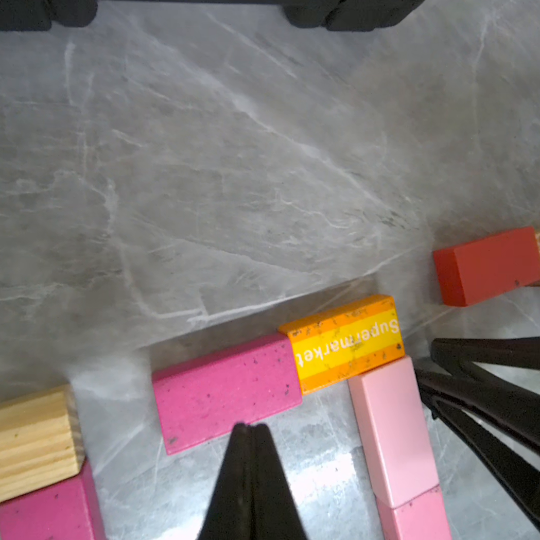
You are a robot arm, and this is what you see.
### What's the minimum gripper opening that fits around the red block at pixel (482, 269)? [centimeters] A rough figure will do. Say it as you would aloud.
Three centimetres.

